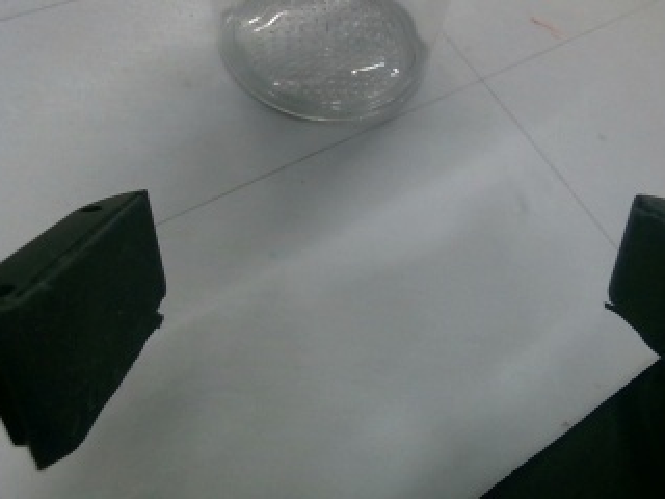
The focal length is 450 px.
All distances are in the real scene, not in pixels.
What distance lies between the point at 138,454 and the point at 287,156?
0.091 metres

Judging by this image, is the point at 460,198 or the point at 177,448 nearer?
the point at 177,448

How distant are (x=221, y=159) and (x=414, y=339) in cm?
8.0

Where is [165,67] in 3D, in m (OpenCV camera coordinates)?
(-0.055, -0.061, 0.153)

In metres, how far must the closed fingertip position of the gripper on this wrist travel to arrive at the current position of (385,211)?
0.032

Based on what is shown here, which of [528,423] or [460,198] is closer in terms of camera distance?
[528,423]

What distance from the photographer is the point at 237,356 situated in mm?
119

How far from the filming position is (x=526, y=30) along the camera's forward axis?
6.74 inches

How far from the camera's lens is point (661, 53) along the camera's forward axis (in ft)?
0.565

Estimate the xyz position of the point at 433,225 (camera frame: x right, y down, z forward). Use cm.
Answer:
(3.1, -0.7, 13.7)

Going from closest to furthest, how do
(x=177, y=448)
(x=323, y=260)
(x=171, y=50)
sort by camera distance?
(x=177, y=448)
(x=323, y=260)
(x=171, y=50)

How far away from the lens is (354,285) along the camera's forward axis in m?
0.128

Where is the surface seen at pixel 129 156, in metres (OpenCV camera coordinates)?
(-0.061, -0.028, 0.140)

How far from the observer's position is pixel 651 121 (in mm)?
159

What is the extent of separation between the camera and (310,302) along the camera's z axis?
4.94 inches

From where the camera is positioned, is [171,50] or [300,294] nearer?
[300,294]

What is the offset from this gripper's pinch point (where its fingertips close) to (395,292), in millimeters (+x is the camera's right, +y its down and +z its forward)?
(7, 17, 21)

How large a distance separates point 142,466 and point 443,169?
0.386 ft

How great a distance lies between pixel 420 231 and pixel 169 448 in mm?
88

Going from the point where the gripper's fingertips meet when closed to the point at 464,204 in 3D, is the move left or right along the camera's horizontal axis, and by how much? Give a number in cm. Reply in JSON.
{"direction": "right", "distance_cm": 3.1}

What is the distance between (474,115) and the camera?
15.4 centimetres

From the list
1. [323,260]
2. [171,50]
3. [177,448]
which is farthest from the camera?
[171,50]

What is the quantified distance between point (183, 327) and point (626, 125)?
0.164 m

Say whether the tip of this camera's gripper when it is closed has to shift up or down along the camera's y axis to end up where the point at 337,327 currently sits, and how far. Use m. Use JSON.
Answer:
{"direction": "down", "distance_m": 0.026}

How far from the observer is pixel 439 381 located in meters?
0.119

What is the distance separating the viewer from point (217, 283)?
0.413 ft

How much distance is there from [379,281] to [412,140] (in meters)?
0.051
